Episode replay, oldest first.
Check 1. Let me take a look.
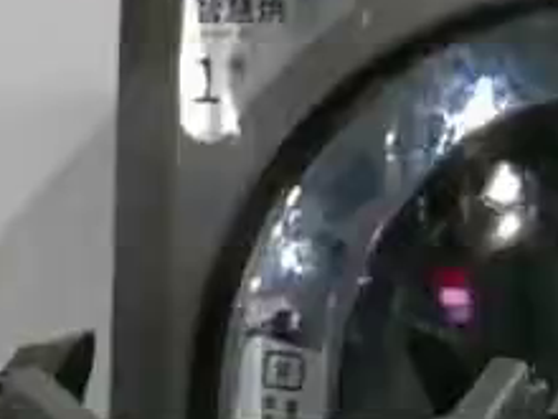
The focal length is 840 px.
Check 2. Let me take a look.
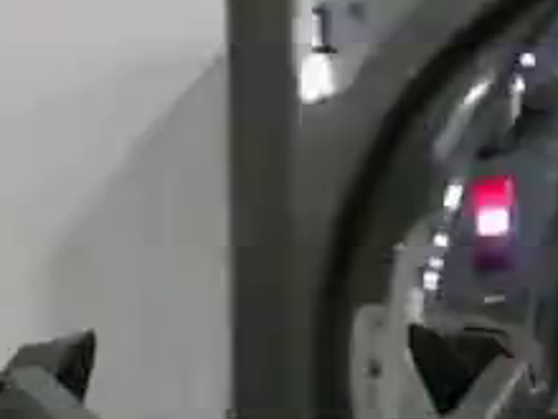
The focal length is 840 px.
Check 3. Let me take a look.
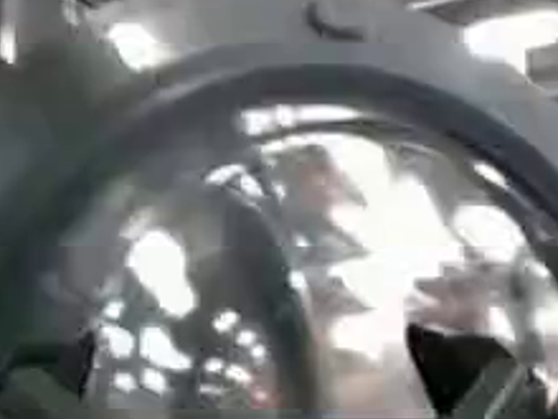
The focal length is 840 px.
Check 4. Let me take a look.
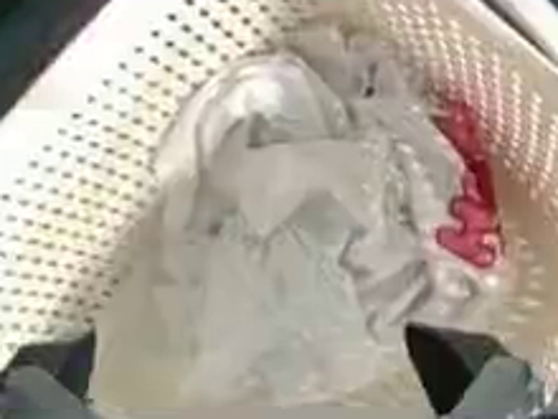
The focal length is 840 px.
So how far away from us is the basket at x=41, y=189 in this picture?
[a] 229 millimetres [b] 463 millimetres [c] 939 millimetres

b

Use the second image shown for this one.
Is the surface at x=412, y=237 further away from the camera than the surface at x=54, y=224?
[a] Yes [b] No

b

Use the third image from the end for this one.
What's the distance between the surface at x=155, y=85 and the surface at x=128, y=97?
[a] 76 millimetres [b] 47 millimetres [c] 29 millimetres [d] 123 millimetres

b

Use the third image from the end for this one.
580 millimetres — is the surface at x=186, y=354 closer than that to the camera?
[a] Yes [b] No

b

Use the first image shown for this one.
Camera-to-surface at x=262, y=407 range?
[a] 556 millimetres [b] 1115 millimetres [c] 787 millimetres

a

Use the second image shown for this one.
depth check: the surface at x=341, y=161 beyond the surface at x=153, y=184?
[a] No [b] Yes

a

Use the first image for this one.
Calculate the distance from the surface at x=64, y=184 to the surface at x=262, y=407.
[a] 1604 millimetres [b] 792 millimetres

b

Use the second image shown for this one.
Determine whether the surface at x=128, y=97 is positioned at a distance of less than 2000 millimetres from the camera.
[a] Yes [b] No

a

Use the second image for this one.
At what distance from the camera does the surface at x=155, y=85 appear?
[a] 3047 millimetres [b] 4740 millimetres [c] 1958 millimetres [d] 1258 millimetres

d

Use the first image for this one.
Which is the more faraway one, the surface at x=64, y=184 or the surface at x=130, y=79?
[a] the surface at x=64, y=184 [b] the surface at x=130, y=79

a

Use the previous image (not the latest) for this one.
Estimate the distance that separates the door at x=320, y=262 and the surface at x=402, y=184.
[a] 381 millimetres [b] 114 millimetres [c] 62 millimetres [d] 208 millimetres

c

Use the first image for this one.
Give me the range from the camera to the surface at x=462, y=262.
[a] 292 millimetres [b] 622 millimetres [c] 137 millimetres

b

